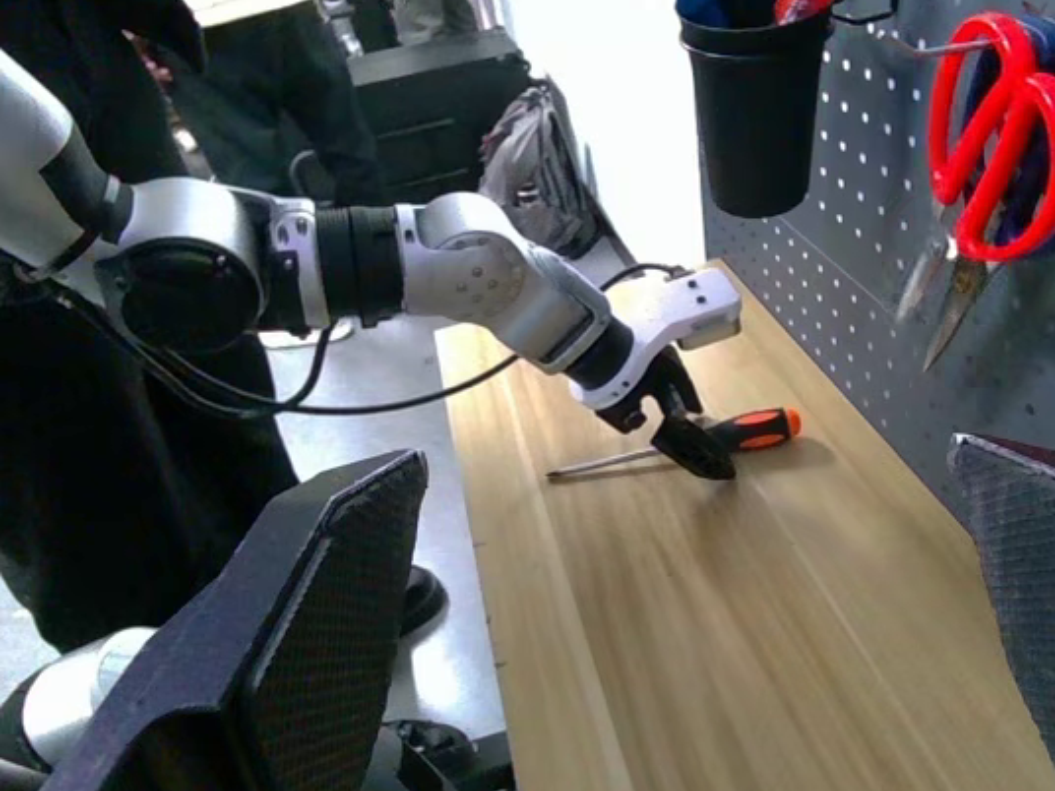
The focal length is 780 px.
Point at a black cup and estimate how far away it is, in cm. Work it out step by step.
Pixel: (754, 69)
Endpoints: (695, 92), (815, 92)
Size in the image = 815 − 695 = 120 px
Actual size ≈ 6.4 cm
Depth = focal length × actual size / size in the image = 780 × 6.4 / 120 = 41.6 cm
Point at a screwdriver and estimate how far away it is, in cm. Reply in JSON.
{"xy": [758, 429], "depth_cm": 54.0}
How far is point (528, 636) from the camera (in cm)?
45.0
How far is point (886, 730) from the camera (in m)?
0.373
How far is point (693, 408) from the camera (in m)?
0.516
